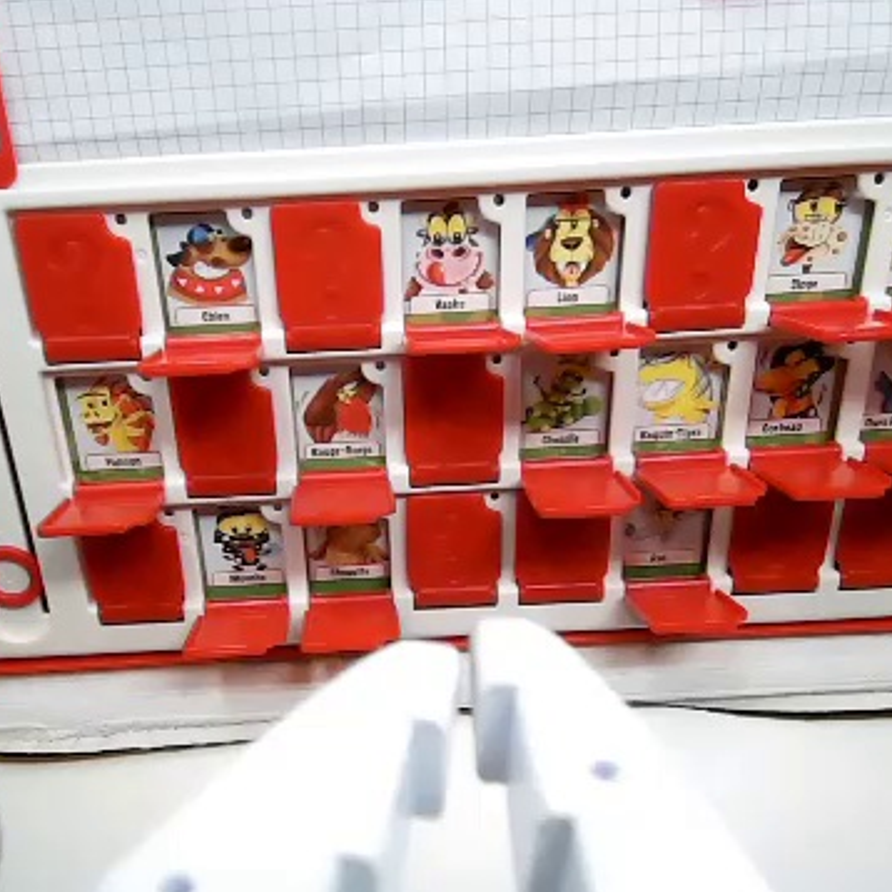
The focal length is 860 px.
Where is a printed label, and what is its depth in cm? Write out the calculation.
Pixel: (108, 417)
Endpoints: (102, 376), (117, 480)
Span in the image = √((117 - 102)² + (480 - 376)²) = 105 px
Real span ≈ 3.0 cm
Distance = focal length · real span / span in the image = 860 · 3.0 / 105 = 24.6 cm
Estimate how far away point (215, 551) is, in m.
0.263
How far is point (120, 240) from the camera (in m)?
0.219
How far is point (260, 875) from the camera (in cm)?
6.5
